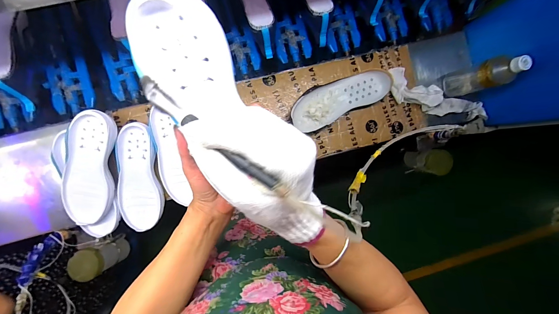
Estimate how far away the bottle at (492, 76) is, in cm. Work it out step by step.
Edge pixels: (442, 87), (532, 61)
Physical size ≈ 22.8 cm
Size in pixels = sqrt((532 - 442)^2 + (87 - 61)^2) = 94 px
Focal length ≈ 250 px
Distance = focal length * physical size / size in pixels = 250 * 22.8 / 94 = 60.6 cm
